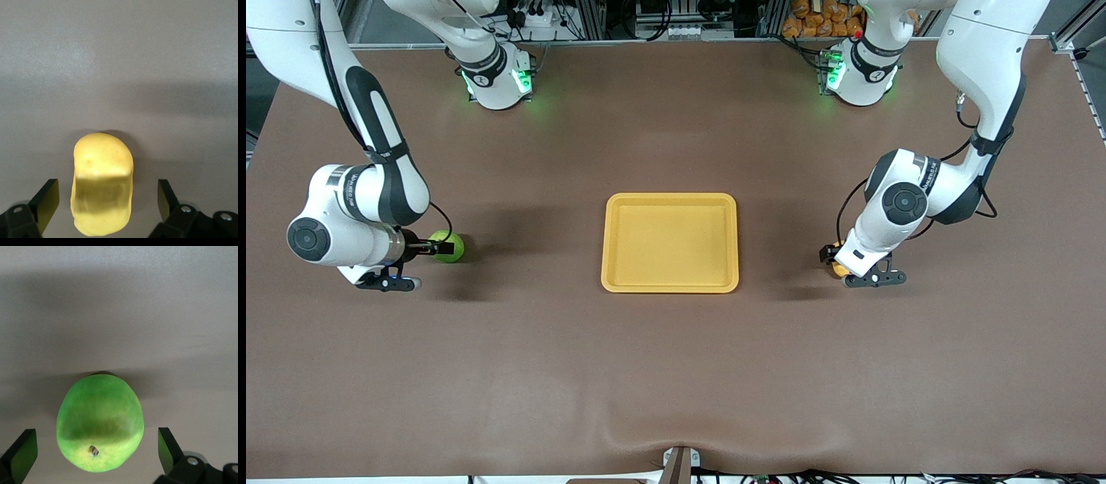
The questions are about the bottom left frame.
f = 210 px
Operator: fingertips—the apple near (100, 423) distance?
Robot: ~0.8 cm
